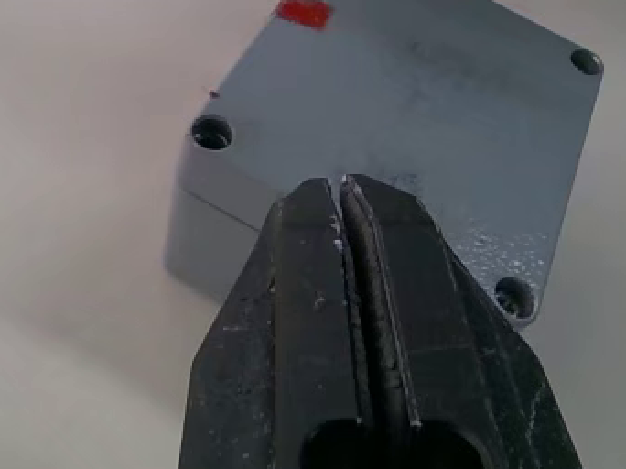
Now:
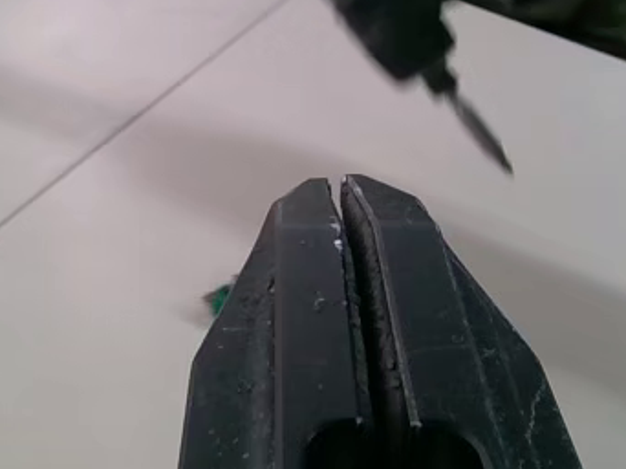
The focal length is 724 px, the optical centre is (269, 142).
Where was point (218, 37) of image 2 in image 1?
out of view
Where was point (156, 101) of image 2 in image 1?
out of view
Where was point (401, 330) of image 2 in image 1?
on the gripper
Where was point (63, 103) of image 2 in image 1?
out of view
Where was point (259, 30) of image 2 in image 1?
out of view
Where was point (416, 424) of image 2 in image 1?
on the gripper
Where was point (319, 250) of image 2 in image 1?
on the gripper
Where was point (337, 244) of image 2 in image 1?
on the gripper
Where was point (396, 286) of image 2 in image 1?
on the gripper
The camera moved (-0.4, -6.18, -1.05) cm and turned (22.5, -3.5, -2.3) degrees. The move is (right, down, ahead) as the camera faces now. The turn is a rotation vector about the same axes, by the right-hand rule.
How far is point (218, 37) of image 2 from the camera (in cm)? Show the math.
Same point in image 1: out of view, so can't triangulate
Depth ≈ 55.6 cm
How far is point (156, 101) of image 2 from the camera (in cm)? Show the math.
Same point in image 1: out of view, so can't triangulate
Depth ≈ 47.3 cm
